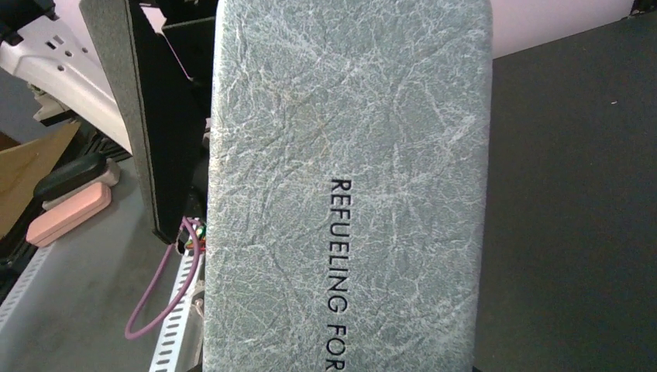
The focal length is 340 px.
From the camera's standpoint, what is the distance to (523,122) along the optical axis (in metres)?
0.481

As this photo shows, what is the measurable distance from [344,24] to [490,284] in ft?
1.152

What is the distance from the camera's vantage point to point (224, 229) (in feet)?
0.251

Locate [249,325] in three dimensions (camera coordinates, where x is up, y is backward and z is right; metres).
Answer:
(-0.031, -0.075, -0.017)

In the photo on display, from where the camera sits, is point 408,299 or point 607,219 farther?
point 607,219

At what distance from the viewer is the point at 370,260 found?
0.240 feet

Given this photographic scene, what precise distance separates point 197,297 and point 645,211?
0.539m

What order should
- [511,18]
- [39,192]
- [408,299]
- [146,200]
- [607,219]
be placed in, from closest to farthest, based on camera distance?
[408,299], [146,200], [607,219], [511,18], [39,192]

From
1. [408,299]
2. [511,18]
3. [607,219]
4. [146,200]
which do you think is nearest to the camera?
[408,299]

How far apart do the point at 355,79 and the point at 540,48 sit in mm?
665

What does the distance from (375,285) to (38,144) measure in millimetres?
3609

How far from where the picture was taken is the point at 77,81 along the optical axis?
13.75 inches

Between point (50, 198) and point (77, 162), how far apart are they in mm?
91

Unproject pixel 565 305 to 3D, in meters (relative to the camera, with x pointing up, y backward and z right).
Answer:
(-0.112, -0.314, 0.228)

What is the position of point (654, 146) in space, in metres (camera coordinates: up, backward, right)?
(0.048, -0.392, 0.388)

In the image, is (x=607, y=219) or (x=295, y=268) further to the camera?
(x=607, y=219)

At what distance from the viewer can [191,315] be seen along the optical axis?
17.50 inches

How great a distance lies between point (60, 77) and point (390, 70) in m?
0.403

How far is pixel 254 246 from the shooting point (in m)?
0.076

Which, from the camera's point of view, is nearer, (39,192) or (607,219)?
(607,219)

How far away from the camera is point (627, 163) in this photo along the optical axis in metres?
0.388

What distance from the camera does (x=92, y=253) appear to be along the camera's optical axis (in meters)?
0.607

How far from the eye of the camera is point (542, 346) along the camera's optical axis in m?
0.300
